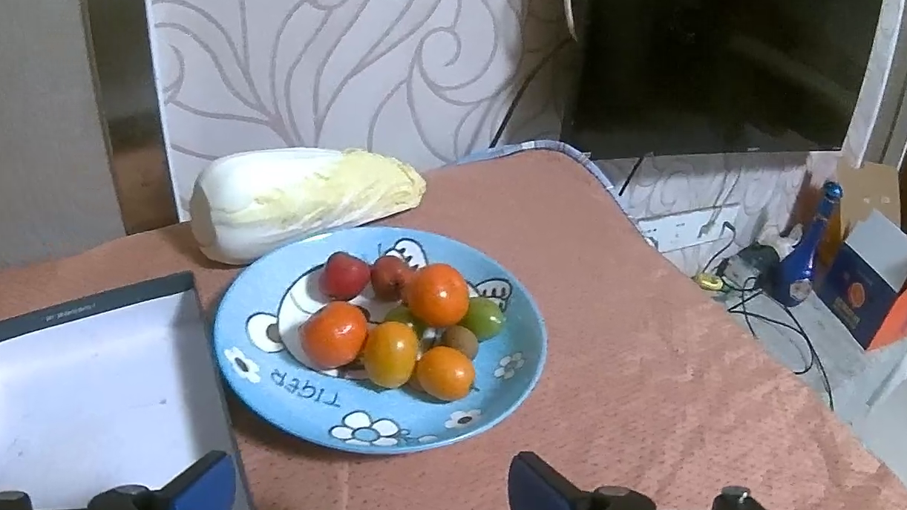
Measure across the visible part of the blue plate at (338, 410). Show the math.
Real span ≈ 19.5 cm
Edge pixels: (214, 340), (545, 340)
Apparent span = 545 − 214 = 331 px
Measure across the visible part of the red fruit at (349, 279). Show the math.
Real span ≈ 2.9 cm
Edge pixels: (324, 268), (365, 287)
Apparent span = √((365 − 324)² + (287 − 268)²) = 45 px
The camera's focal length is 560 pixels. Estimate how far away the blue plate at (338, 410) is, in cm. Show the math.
Distance from the camera = focal length × real span ÷ apparent span = 560 × 19.5 ÷ 331 = 33.0 cm
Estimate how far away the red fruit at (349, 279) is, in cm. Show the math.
Distance from the camera = focal length × real span ÷ apparent span = 560 × 2.9 ÷ 45 = 36.1 cm
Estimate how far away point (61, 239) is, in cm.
48.1
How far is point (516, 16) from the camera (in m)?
0.557
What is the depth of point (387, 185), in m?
0.442
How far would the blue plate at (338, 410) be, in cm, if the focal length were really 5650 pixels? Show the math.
Distance from the camera = focal length × real span ÷ apparent span = 5650 × 19.5 ÷ 331 = 332.9 cm
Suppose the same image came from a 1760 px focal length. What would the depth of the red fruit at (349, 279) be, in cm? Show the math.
Distance from the camera = focal length × real span ÷ apparent span = 1760 × 2.9 ÷ 45 = 113.4 cm
